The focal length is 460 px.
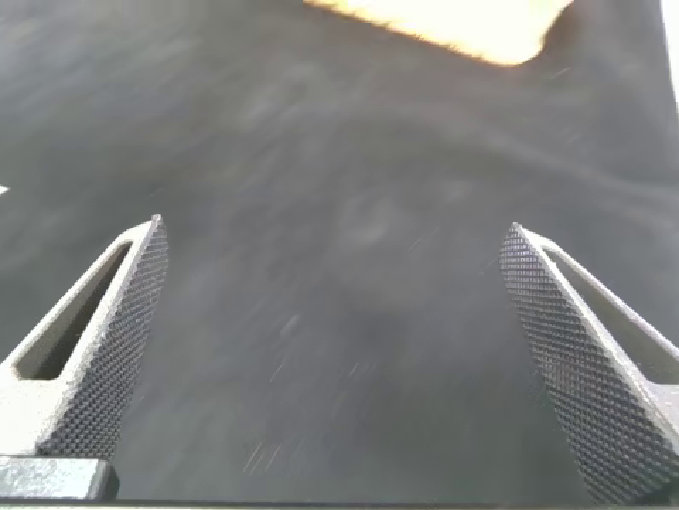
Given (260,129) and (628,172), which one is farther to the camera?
(628,172)

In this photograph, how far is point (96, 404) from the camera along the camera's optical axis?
3.26 inches

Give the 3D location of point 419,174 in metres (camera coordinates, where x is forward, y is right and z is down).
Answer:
(0.348, 0.059, -0.059)

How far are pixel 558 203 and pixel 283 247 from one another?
0.22m

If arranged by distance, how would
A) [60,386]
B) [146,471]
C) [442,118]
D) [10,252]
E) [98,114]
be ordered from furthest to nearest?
1. [442,118]
2. [98,114]
3. [10,252]
4. [146,471]
5. [60,386]

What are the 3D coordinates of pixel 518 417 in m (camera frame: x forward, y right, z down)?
(0.283, 0.107, 0.097)

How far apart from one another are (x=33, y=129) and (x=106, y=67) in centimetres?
7.4

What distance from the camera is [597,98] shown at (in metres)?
0.43

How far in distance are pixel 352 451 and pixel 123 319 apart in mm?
190

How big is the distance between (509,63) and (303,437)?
36.7 centimetres

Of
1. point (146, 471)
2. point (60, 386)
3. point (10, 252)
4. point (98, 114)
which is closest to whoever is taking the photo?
point (60, 386)

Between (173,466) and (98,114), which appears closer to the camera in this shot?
(173,466)

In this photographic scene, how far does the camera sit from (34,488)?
0.201ft

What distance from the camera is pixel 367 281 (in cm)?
30.0

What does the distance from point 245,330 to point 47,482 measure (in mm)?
206

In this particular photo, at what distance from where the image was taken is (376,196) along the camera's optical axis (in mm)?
331

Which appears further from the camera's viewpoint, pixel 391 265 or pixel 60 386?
pixel 391 265

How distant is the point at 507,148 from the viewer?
14.91 inches

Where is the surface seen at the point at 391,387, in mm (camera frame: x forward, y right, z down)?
(273, 30, 78)

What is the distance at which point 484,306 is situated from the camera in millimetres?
311

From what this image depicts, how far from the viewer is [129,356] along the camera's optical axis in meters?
0.10

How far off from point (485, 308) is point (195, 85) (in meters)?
0.26

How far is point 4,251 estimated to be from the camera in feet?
0.84
